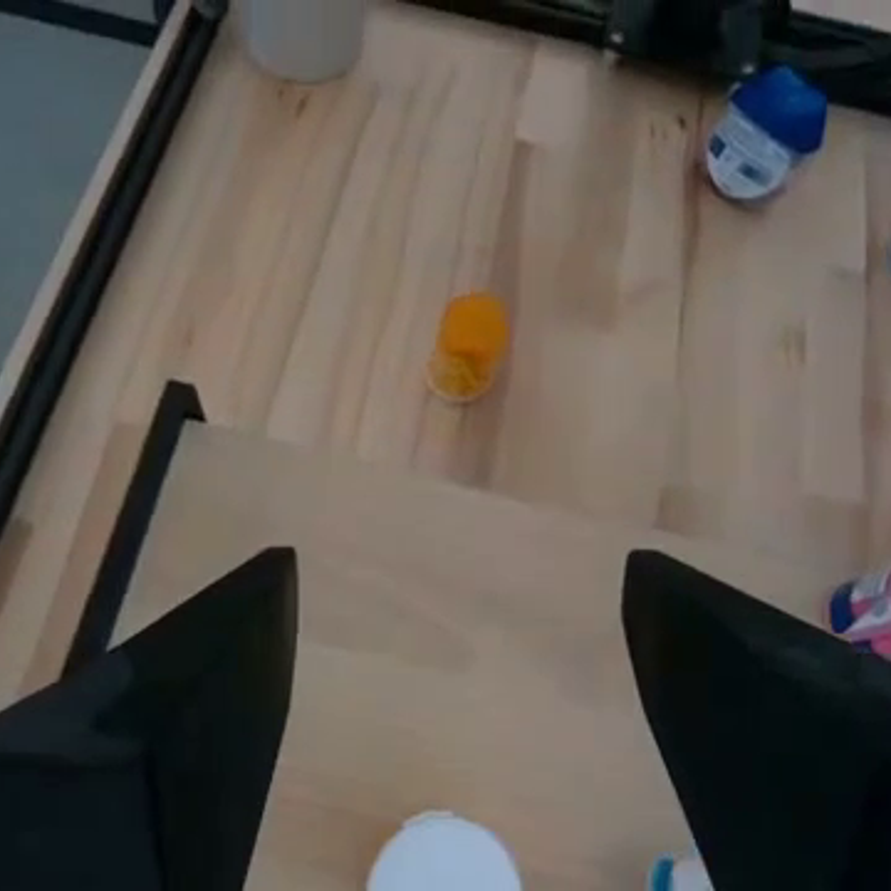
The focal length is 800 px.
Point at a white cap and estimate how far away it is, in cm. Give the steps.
Pixel: (441, 855)
Edge pixels: (382, 851), (508, 851)
Span in pixels = 508 - 382 = 126 px
Physical span ≈ 3.7 cm
Depth = focal length × physical span / span in pixels = 800 × 3.7 / 126 = 23.5 cm
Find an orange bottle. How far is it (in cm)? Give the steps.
Pixel: (476, 330)
Edge pixels: (438, 337), (502, 358)
Span in pixels = √((502 - 438)² + (358 - 337)²) = 67 px
Physical span ≈ 4.1 cm
Depth = focal length × physical span / span in pixels = 800 × 4.1 / 67 = 49.0 cm
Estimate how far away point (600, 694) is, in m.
0.319
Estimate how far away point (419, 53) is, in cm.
64.4
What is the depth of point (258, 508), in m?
0.335
